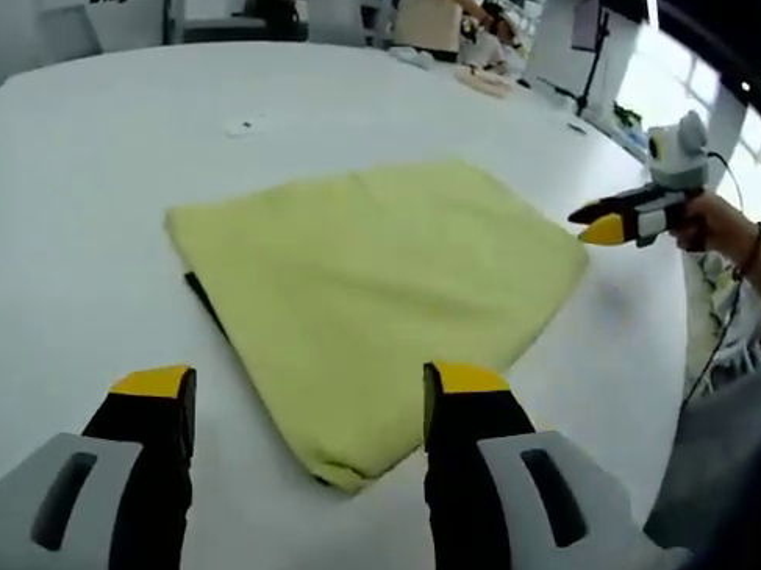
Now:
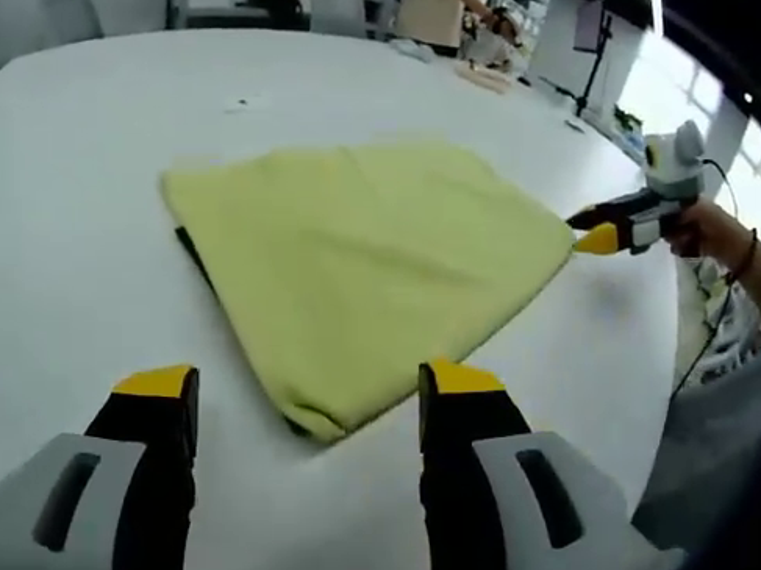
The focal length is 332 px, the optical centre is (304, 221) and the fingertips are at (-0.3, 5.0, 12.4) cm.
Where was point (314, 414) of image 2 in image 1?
[339, 468]
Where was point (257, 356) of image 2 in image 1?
[278, 413]
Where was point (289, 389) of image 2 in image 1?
[316, 449]
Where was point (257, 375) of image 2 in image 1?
[281, 433]
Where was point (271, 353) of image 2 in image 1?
[291, 408]
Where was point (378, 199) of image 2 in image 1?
[389, 228]
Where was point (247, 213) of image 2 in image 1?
[257, 252]
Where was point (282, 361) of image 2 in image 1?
[302, 415]
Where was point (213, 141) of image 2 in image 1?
[217, 170]
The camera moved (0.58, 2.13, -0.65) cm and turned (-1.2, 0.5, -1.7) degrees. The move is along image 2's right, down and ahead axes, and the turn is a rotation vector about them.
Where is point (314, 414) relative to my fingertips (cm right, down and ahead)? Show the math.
Same point in image 1: (339, 468)
Lens distortion: too large to triangulate
Estimated depth ≈ 12.6 cm
Right of the camera ≈ 0.4 cm
Down from the camera ≈ 8.3 cm
Offset = (right, down, depth) - fingertips = (0.4, 8.3, 12.6) - (-0.3, 5.0, 12.4) = (0.7, 3.3, 0.2) cm
Is that point where the fingertips would close? no
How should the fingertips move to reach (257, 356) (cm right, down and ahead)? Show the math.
Same point in image 1: (278, 413)
Lens distortion: too large to triangulate
Estimated depth ≈ 14.7 cm
Right of the camera ≈ -2.2 cm
Down from the camera ≈ 6.4 cm
Offset = (right, down, depth) - fingertips = (-2.2, 6.4, 14.7) - (-0.3, 5.0, 12.4) = (-1.9, 1.4, 2.3) cm
Is that point where the fingertips would close? no
